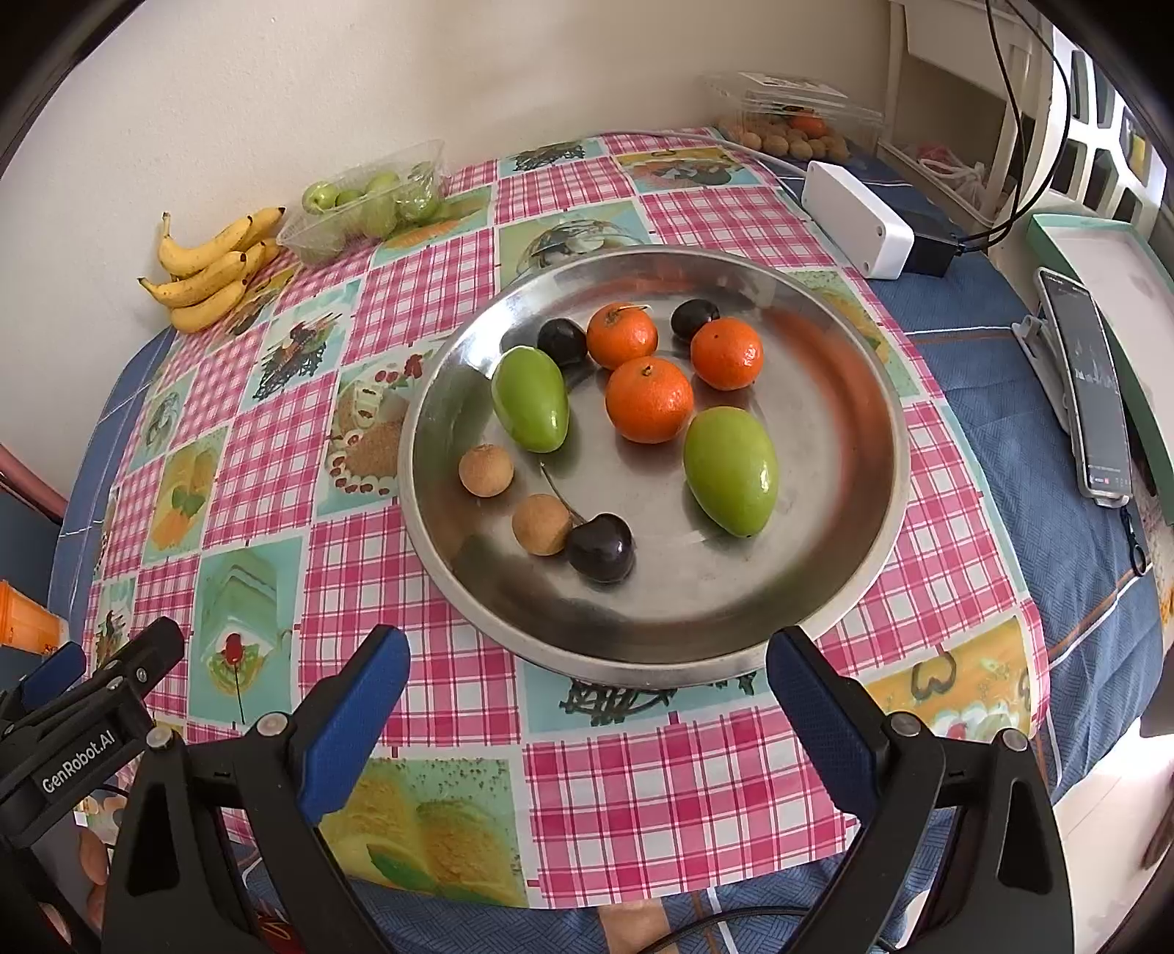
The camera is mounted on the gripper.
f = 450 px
- If the dark cherry @ (601, 548) and the metal plate @ (703, 601) were each laid flat in a case, which would need the shorter case, the dark cherry @ (601, 548) or the metal plate @ (703, 601)?
- the dark cherry
- A slot cut to match the width of the metal plate @ (703, 601) is used for the dark cherry @ (601, 548). Is the slot too narrow or too wide for it?
- too wide
